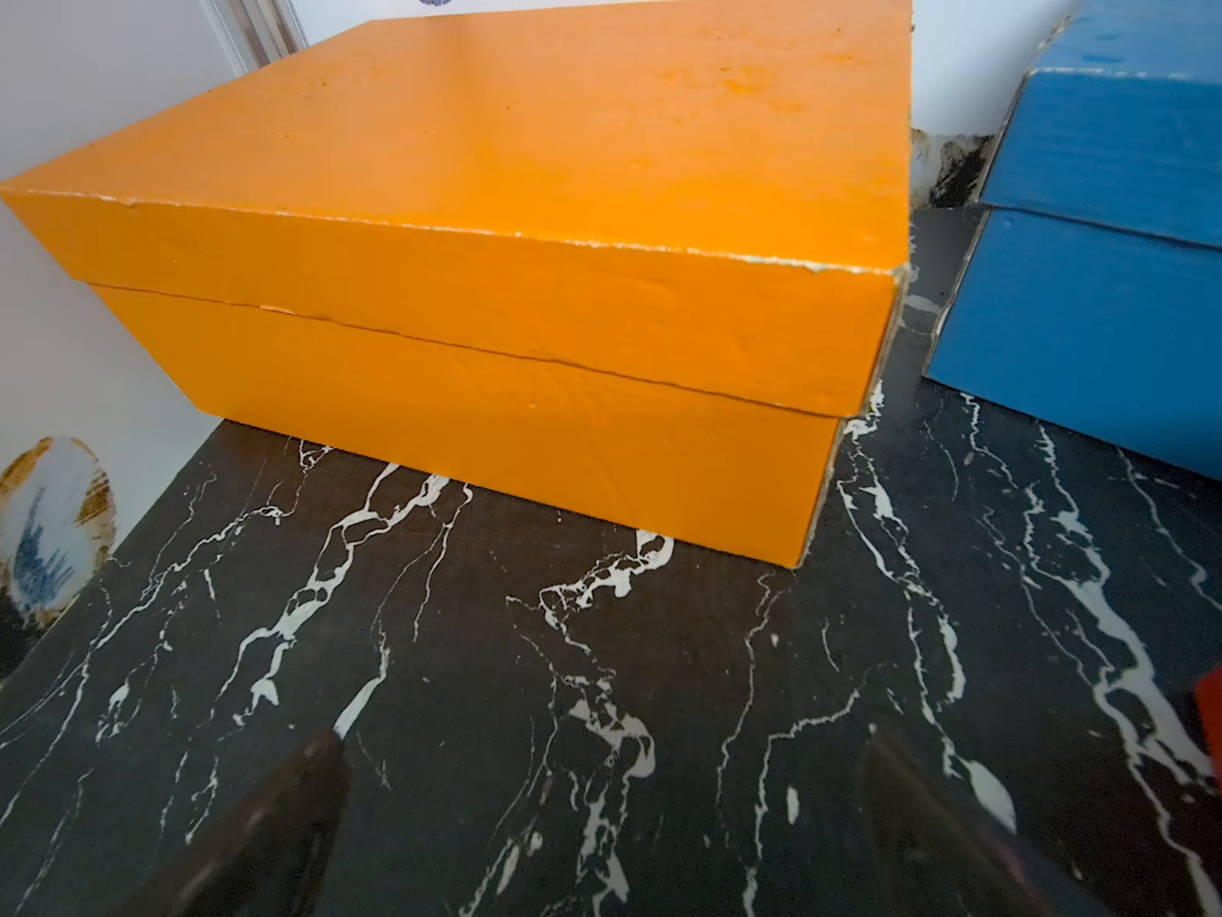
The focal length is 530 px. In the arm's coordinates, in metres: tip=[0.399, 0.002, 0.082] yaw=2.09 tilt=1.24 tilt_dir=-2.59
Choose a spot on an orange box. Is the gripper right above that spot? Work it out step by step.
Orange box: at (523, 253)
Going straight down, the gripper lands at: (633, 846)
Offset right in the picture ≈ -0.019 m
Offset up in the picture ≈ 0.104 m
Picture right, in the arm's axes = (cos(yaw), sin(yaw)) = (cos(2.09), sin(2.09)) = (-0.496, 0.868)
Picture up, in the arm's axes = (-sin(yaw), cos(yaw)) = (-0.868, -0.496)
Move = offset right × picture right + offset up × picture up = -0.019 × (-0.496, 0.868) + 0.104 × (-0.868, -0.496) = (-0.081, -0.068) m
New position = tip + move = (0.399, 0.002) + (-0.081, -0.068) = (0.318, -0.066) m
Distance to move = √((-0.081)² + (-0.068)²) = 0.106 m
Lined up (within 0.02 m)? 0.106 ≥ 0.02, so no
